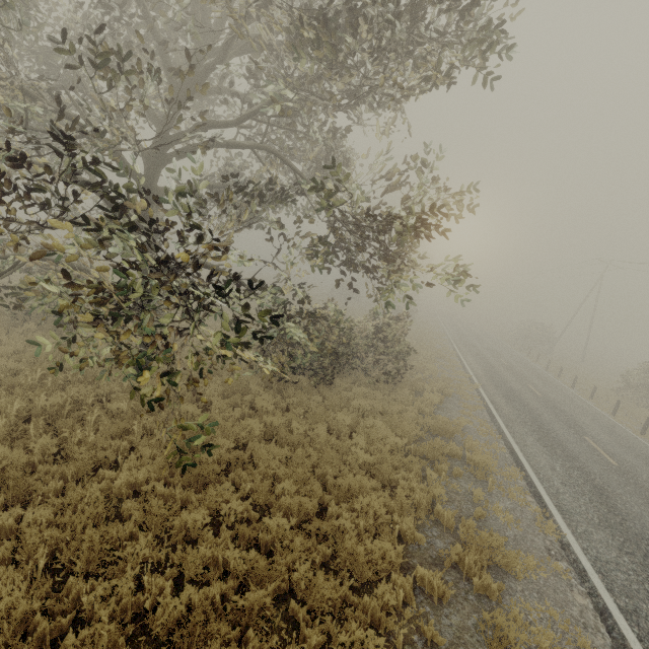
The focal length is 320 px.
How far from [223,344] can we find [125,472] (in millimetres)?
3708

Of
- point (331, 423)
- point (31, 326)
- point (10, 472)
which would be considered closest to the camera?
point (10, 472)

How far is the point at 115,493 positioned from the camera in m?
6.17

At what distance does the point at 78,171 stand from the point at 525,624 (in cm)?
943

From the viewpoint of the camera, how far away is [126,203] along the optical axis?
14.9ft

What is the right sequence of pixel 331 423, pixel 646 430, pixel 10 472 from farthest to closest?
pixel 646 430, pixel 331 423, pixel 10 472

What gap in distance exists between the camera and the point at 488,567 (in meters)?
6.34

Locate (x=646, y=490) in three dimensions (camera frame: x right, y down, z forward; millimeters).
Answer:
(10255, 5281, 10336)

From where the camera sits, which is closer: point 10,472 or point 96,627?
point 96,627

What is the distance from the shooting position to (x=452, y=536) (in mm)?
6910

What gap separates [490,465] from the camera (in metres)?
9.09

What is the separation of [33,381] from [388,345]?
11.8m

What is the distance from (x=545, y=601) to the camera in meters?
5.87

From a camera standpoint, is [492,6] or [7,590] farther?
[492,6]

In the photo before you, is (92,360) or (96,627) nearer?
(96,627)

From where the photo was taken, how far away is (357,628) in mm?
4781

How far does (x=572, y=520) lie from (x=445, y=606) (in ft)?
16.4

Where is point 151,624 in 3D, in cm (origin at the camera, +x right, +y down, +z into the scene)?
(-231, 400, 433)

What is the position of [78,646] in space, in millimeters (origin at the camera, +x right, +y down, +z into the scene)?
(-2974, 3893, 3924)

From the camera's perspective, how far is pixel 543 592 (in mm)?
6051

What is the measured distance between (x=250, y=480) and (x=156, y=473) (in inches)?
76.8

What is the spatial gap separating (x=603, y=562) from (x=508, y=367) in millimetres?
19690

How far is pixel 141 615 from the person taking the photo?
175 inches
